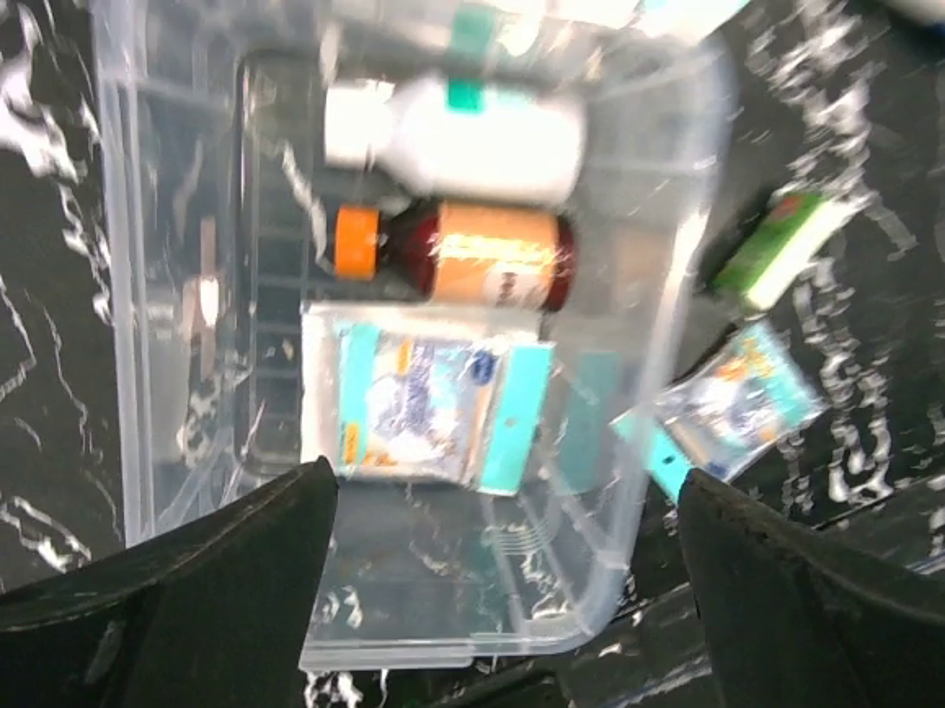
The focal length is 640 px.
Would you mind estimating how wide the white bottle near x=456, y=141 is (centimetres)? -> 4.4 centimetres
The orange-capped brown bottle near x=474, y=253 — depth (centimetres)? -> 25.9 centimetres
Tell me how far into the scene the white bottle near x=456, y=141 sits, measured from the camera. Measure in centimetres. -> 24.4 centimetres
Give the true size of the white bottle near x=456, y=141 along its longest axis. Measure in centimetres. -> 10.1 centimetres
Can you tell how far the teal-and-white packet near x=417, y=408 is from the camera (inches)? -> 11.2 inches
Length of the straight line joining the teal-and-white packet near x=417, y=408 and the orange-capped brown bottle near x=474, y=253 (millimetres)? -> 73 millimetres
